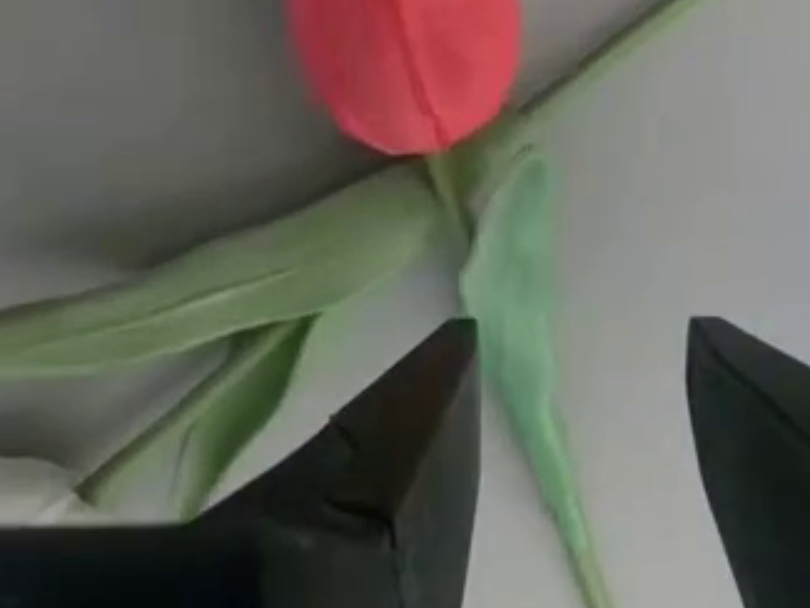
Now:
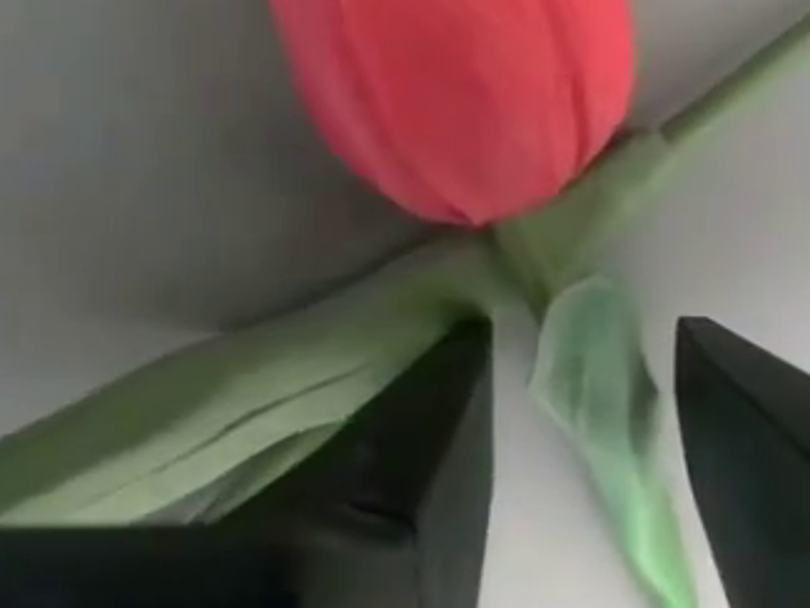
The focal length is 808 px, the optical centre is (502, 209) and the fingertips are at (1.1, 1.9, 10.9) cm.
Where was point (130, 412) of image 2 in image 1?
[115, 291]
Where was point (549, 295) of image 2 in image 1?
[472, 212]
